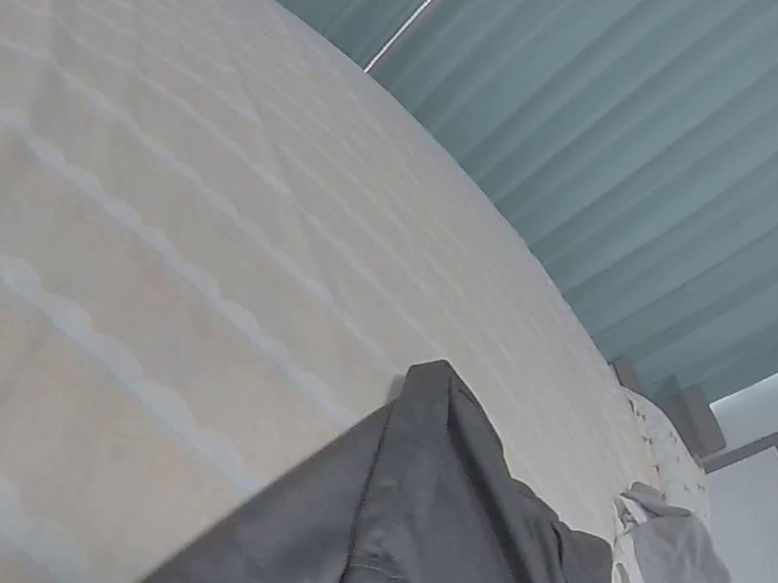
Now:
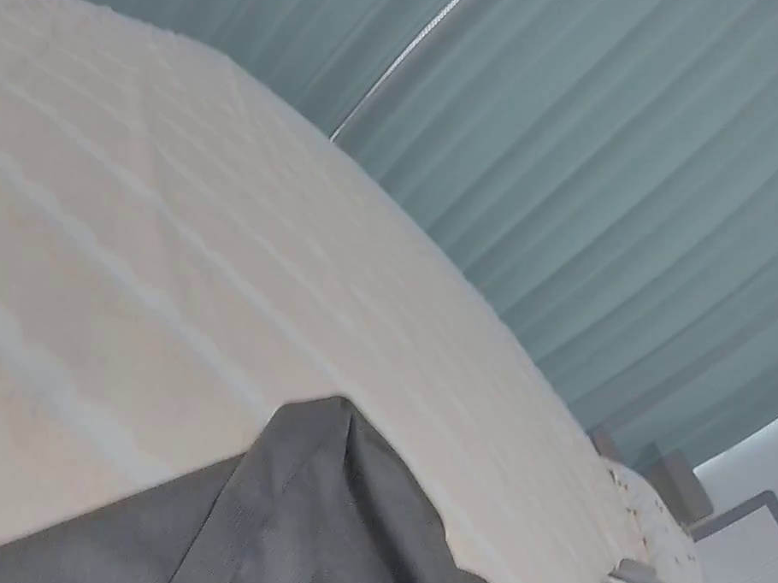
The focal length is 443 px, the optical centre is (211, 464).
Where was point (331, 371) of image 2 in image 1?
[420, 332]
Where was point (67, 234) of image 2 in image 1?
[253, 240]
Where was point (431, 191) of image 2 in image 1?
[463, 125]
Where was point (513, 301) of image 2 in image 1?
[543, 233]
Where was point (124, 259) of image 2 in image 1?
[290, 258]
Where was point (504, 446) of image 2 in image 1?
[538, 383]
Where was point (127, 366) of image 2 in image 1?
[318, 345]
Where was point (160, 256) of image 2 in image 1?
[308, 252]
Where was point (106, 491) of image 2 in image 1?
[329, 431]
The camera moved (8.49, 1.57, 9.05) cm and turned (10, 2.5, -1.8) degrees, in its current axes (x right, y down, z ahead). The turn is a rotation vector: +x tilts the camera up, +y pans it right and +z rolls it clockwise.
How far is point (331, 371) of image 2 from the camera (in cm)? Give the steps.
Same point in image 1: (420, 332)
Lens distortion: too large to triangulate
Depth ≈ 26.0 cm
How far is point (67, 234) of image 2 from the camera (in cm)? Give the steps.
Same point in image 1: (253, 240)
Lens distortion: too large to triangulate
Depth ≈ 18.7 cm
